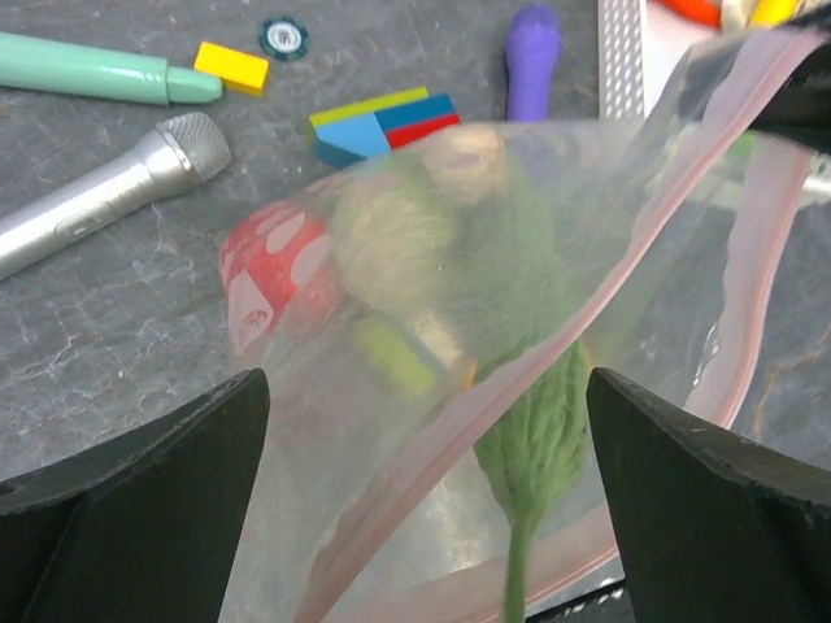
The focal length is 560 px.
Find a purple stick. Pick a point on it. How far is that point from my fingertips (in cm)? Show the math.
Where the fingertips would meet: pixel (426, 383), depth ≈ 14.9 cm
Purple stick: pixel (534, 42), depth ≈ 46.2 cm
Forward = object depth − fingertip depth = 46.2 − 14.9 = 31.3 cm
Right of the fingertips ≈ 8.5 cm
Down from the fingertips ≈ -24.3 cm
Straight-line distance = √(forward² + right² + down²) = √(31.3² + 8.5² + (-24.3)²) = 40.5 cm
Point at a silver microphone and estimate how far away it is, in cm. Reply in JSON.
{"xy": [179, 156], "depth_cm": 36.2}
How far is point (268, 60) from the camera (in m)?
0.444
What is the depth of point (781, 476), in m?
0.080
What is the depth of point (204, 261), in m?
0.394
